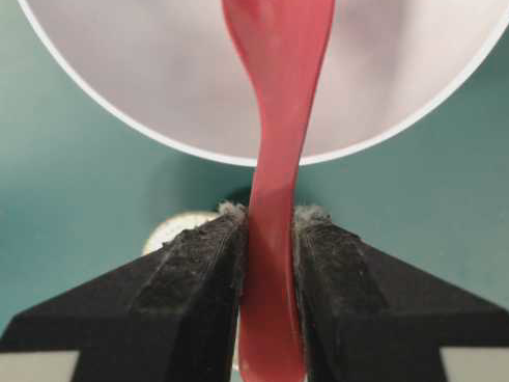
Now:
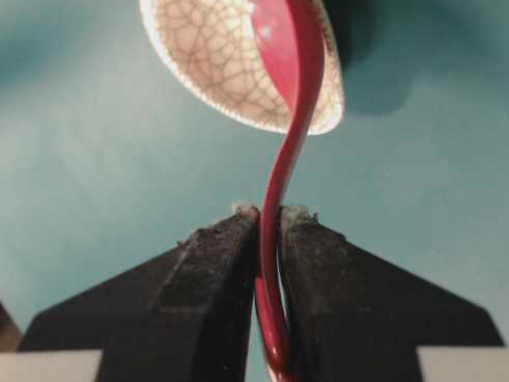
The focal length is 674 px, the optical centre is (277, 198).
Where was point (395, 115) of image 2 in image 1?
hidden
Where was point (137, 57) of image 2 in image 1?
hidden
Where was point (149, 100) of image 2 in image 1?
hidden
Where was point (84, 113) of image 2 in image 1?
hidden
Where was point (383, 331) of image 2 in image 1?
on the gripper
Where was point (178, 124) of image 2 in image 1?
hidden
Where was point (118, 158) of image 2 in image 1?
hidden
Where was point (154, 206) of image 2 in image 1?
out of view
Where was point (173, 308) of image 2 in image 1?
on the gripper
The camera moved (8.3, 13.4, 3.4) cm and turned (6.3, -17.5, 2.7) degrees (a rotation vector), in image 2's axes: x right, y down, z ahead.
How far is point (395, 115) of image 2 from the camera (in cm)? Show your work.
Same point in image 1: hidden, so can't triangulate
Depth ≈ 24.7 cm
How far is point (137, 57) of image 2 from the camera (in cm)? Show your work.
Same point in image 1: hidden, so can't triangulate
Depth ≈ 29.2 cm
